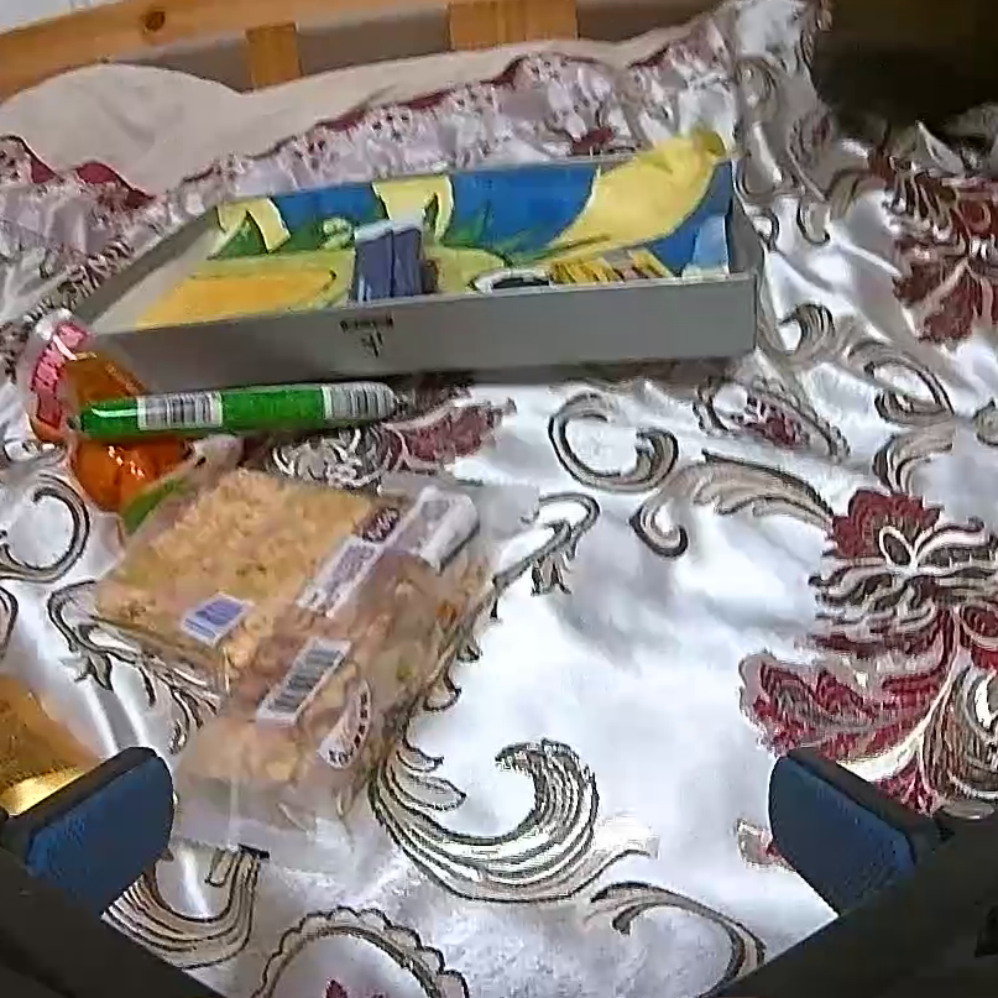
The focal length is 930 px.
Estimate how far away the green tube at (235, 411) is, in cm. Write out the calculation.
Real span ≈ 14.1 cm
Endpoints: (78, 420), (402, 402)
Span in the image = √((402 − 78)² + (420 − 402)²) = 324 px
Depth = focal length × real span / span in the image = 930 × 14.1 / 324 = 40.5 cm
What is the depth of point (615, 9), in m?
0.75
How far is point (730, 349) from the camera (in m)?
0.37
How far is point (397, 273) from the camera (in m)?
0.46
